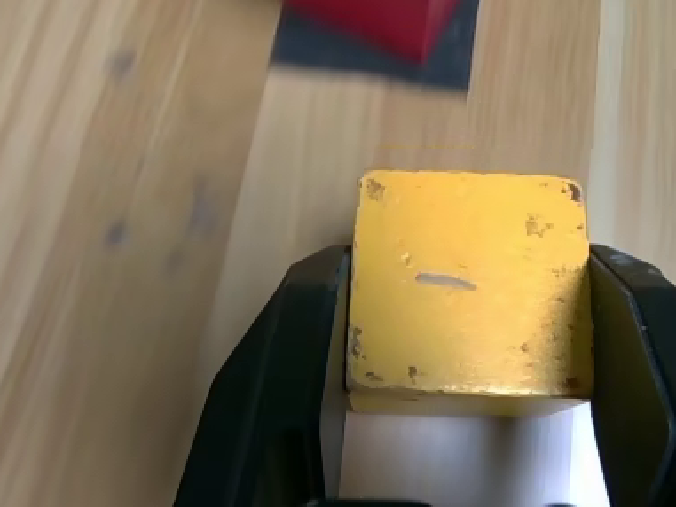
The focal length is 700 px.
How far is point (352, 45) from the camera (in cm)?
17.3
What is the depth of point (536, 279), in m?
0.116
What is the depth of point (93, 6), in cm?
17.3
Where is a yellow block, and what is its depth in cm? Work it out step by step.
Position in the image: (469, 288)
Edges: (352, 290), (588, 296)
Size in pixels = sqrt((588 - 352)^2 + (296 - 290)^2) = 236 px
Actual size ≈ 3.9 cm
Distance = focal length * actual size / size in pixels = 700 * 3.9 / 236 = 11.6 cm
